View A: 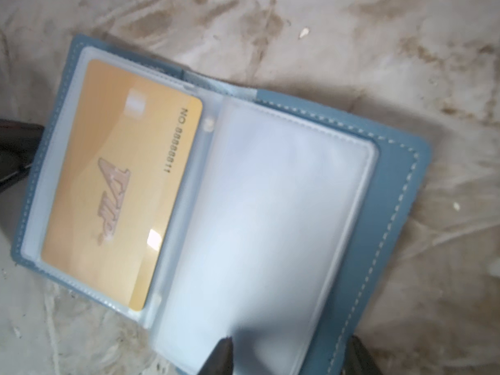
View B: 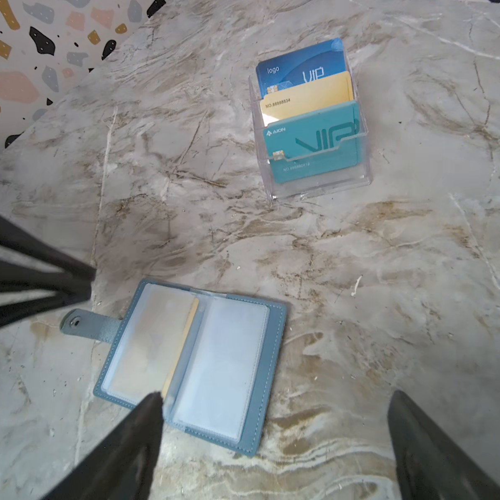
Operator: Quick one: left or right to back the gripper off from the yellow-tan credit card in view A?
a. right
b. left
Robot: a. right
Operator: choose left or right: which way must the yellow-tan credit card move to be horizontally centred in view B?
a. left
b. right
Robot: a. left
